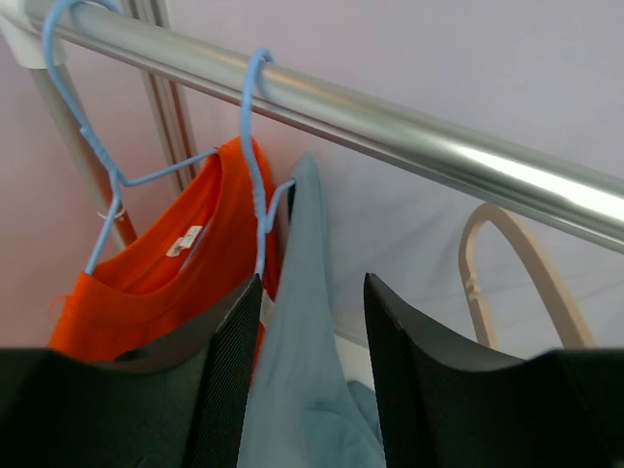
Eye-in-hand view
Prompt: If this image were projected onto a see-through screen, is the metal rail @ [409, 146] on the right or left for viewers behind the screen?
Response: left

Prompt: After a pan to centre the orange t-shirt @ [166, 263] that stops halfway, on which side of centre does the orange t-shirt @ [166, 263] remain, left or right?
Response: left

